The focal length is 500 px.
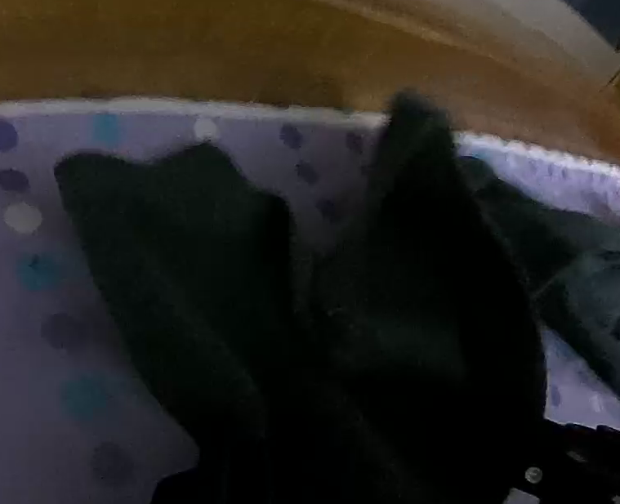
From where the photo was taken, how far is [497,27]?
0.35 metres

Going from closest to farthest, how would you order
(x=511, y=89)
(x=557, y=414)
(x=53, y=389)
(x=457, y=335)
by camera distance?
(x=53, y=389), (x=457, y=335), (x=557, y=414), (x=511, y=89)

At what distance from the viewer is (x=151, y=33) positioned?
170 millimetres

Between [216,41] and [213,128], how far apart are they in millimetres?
38

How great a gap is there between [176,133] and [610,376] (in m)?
0.28

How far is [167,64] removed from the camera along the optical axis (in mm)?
185

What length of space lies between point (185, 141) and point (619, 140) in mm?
545

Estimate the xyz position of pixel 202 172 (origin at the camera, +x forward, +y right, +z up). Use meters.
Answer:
(0.168, -0.036, 0.027)

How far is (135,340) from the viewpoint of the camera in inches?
5.25

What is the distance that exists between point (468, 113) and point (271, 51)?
175 millimetres

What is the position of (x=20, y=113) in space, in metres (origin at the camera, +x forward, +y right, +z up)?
(0.159, -0.104, 0.054)

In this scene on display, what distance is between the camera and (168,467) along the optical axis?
0.12 metres

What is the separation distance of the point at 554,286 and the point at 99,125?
0.24 metres

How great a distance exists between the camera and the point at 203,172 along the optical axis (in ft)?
0.55

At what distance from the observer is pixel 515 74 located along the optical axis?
12.41 inches

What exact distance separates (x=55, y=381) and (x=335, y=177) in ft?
0.51

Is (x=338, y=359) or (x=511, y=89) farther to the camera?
(x=511, y=89)

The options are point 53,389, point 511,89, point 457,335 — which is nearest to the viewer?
point 53,389

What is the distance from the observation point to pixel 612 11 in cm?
46.3

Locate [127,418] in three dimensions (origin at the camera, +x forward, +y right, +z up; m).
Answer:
(0.126, -0.050, -0.045)

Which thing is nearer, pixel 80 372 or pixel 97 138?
pixel 80 372

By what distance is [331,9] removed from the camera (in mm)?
205
